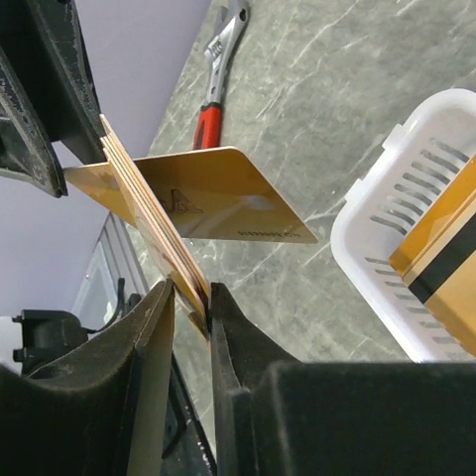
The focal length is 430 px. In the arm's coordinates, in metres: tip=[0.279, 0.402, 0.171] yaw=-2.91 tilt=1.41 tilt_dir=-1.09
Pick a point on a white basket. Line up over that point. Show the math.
White basket: pixel (374, 188)
Spot straight below the gripper: (396, 325)
Error right in the image: about 0.000 m
Error up in the image: about 0.074 m
Image right, in the arm's axes = (cos(yaw), sin(yaw)) = (cos(-2.91), sin(-2.91)) = (-0.973, -0.230)
Image up, in the arm's axes = (-sin(yaw), cos(yaw)) = (0.230, -0.973)
Move = error right * image right + error up * image up = 0.000 * (-0.973, -0.230) + 0.074 * (0.230, -0.973) = (0.017, -0.072) m
Target = tip + move = (0.279, 0.402) + (0.017, -0.072) = (0.296, 0.330) m
Length of the move = sqrt(0.017^2 + (-0.072)^2) = 0.074 m
Already lined up (within 0.02 m)? 0.074 >= 0.02, so no
